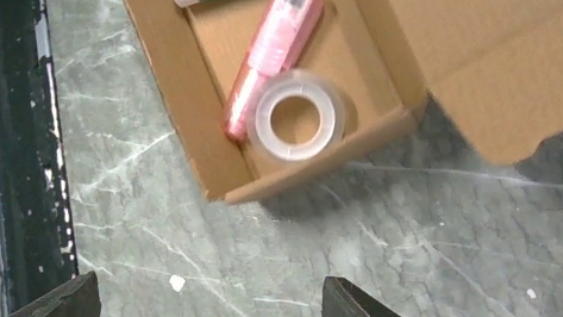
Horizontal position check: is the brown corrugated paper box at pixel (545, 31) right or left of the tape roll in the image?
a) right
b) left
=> a
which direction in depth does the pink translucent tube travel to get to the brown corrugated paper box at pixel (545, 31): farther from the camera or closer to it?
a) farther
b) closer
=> b
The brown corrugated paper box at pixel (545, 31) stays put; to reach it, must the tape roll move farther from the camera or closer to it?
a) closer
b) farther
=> a
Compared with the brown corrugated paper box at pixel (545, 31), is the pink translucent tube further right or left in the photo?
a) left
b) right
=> a
